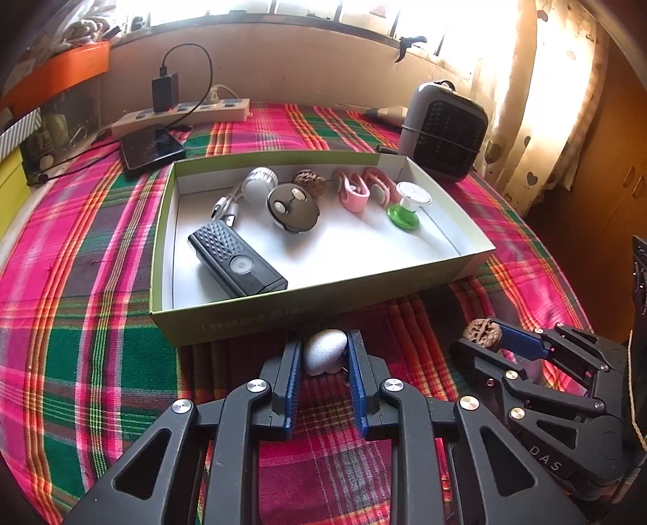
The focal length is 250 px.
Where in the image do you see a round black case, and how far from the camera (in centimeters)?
(293, 208), 17.5 centimeters

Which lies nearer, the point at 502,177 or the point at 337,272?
the point at 337,272

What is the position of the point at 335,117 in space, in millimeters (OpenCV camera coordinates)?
(23, -311, 422)

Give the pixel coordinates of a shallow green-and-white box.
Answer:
(319, 307)

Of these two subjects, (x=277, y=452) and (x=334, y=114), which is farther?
(x=334, y=114)

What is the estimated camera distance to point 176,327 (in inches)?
4.00

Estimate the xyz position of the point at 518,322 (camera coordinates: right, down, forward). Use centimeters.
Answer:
(18.1, 4.4, 17.7)

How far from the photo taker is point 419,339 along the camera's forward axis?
150 millimetres

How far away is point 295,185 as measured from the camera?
0.184 metres

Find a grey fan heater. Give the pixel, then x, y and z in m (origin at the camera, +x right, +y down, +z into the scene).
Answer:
[445,129], at (0.155, -0.186, 0.251)

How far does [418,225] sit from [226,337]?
19.4cm

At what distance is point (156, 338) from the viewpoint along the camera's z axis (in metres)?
0.115

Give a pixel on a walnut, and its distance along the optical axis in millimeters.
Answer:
(311, 182), 197 millimeters

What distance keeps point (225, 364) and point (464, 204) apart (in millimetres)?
330

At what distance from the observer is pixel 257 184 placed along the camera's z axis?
18.1 cm

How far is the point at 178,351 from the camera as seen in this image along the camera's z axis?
115mm

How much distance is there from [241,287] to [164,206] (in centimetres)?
8.3

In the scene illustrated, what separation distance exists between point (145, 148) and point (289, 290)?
0.293m

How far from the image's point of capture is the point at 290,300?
0.115m

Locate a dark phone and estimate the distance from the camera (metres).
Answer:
(152,147), 0.229 metres

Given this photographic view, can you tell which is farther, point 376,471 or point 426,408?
point 376,471

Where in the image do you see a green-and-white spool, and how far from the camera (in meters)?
(406, 204), 0.205 meters

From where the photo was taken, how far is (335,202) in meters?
0.220
